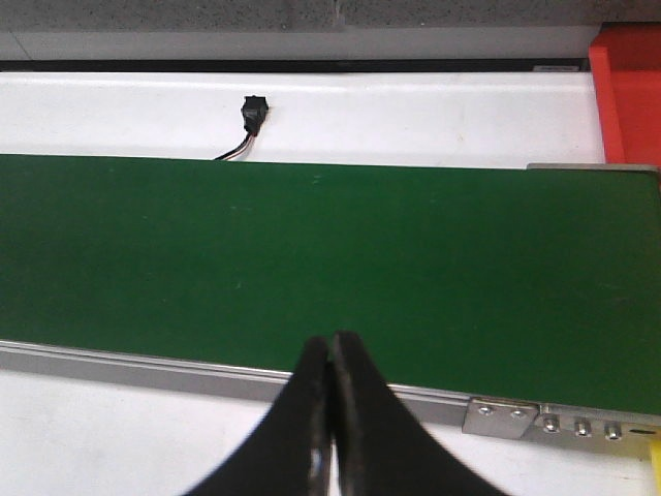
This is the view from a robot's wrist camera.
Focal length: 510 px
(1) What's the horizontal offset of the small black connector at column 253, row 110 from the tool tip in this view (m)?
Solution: Approximately 0.075 m to the left.
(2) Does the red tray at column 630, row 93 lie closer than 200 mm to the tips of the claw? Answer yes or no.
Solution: No
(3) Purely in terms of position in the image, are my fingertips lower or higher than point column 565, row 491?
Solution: In the image, the fingertips appear higher than point column 565, row 491.
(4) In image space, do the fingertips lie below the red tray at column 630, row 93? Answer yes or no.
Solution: Yes.
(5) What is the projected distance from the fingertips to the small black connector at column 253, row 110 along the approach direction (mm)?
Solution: I'd say 390 mm.
